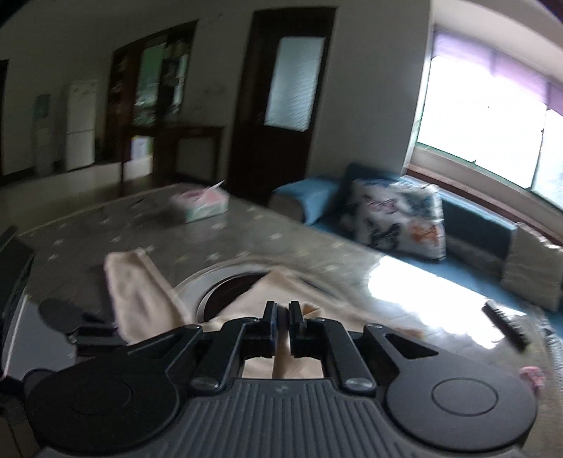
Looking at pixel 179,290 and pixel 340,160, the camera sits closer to pixel 179,290.
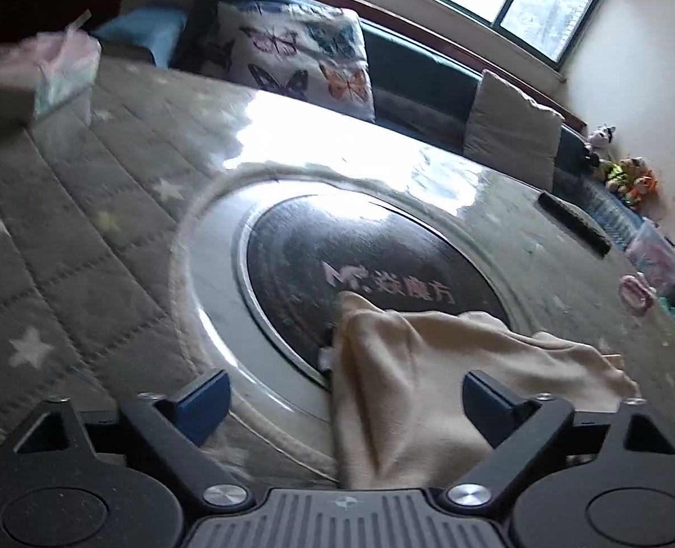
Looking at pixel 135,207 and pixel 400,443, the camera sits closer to pixel 400,443.
